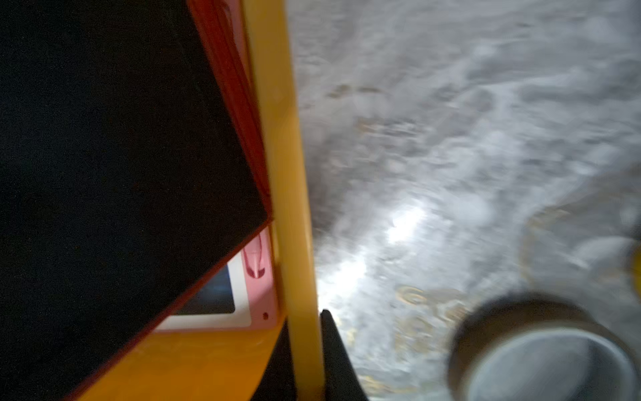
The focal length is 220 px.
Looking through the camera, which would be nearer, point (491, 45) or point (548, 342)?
point (491, 45)

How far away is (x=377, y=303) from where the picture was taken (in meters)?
0.131

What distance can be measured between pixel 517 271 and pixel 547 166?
0.175 ft

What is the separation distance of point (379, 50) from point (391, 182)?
59mm

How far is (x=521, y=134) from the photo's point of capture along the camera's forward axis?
10.9 cm

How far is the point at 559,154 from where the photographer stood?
109 millimetres

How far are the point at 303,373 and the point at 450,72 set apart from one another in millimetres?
127

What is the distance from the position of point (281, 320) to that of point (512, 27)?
17.7 centimetres

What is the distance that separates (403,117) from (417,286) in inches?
3.42

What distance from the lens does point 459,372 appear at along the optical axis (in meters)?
0.127

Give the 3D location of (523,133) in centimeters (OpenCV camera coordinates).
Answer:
(10.2, -2.9, 10.8)

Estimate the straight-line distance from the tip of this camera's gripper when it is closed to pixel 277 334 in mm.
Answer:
52

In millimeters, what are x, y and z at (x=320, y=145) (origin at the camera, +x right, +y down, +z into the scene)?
(4, -25, 114)

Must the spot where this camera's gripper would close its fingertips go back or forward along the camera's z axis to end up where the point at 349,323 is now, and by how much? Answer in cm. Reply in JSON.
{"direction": "forward", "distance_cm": 3.9}

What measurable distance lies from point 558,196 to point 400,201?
0.078 m

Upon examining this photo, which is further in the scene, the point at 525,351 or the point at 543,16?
the point at 525,351

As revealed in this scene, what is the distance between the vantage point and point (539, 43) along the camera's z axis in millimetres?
101

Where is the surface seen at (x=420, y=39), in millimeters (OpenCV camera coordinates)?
(50, -67, 103)

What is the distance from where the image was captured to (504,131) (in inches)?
4.28

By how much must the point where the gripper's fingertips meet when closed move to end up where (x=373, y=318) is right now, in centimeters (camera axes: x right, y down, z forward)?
(3.6, 1.7, 3.8)

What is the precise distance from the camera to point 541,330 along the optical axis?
0.112 metres

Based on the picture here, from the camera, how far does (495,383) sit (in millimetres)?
137

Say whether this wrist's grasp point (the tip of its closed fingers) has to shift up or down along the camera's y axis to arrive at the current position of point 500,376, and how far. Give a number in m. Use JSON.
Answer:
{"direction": "down", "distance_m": 0.051}

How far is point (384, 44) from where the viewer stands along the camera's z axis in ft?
0.340

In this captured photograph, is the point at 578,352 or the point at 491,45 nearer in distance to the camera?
the point at 491,45
